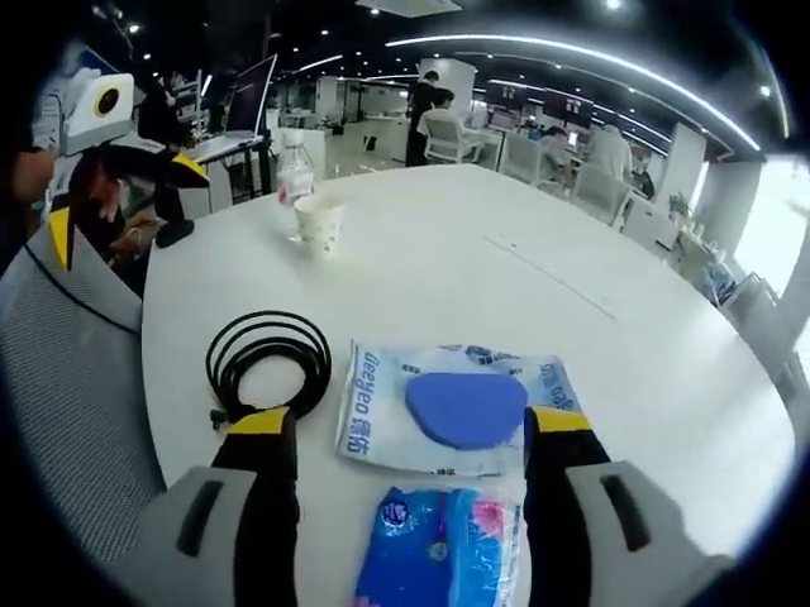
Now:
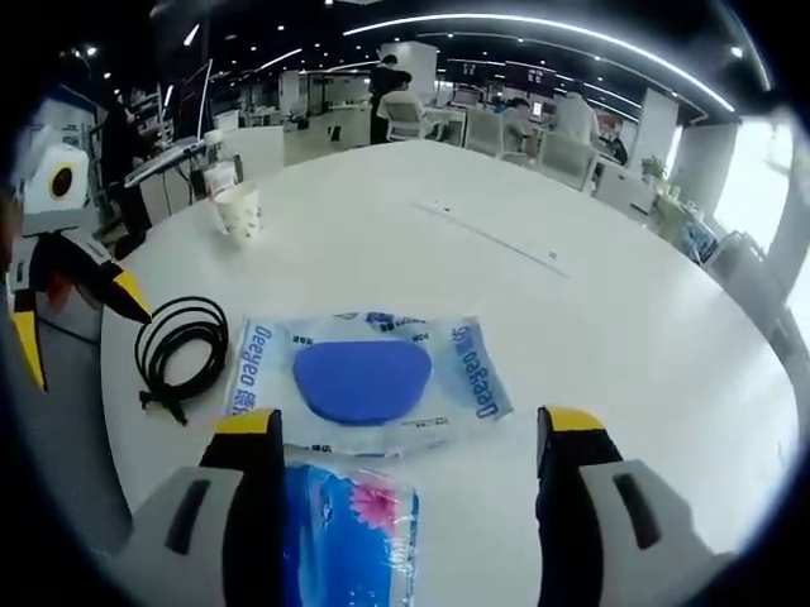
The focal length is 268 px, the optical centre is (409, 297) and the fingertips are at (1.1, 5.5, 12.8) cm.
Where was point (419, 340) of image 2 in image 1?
[515, 374]
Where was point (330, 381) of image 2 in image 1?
[443, 409]
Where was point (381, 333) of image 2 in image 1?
[480, 366]
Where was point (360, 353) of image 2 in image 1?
[465, 384]
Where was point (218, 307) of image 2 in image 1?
[313, 327]
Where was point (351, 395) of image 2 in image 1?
[462, 422]
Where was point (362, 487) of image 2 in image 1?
[479, 502]
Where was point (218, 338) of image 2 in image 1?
[310, 359]
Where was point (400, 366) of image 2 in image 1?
[501, 396]
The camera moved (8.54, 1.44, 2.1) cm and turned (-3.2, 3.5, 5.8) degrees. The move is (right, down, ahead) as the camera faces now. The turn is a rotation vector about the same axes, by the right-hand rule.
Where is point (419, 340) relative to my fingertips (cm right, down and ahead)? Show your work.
Match in image 1: (515, 374)
Lens distortion: too large to triangulate
Depth ~ 22.3 cm
Right of the camera = (x - centre x) * depth / focal length = (419 - 409) * 22.3 / 268 = 0.8 cm
Down from the camera = (y - centre y) * depth / focal length = (340 - 297) * 22.3 / 268 = 3.6 cm
Offset = (right, down, depth) - fingertips = (0.8, 3.6, 22.3) - (1.1, 5.5, 12.8) = (-0.3, -1.9, 9.5) cm
Between the fingers? no
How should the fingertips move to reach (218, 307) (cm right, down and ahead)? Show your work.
Match in image 1: (313, 327)
Lens distortion: too large to triangulate
Depth ~ 21.1 cm
Right of the camera ~ -18.5 cm
Down from the camera ~ 1.0 cm
Offset = (right, down, depth) - fingertips = (-18.5, 1.0, 21.1) - (1.1, 5.5, 12.8) = (-19.6, -4.5, 8.3) cm
Between the fingers? no
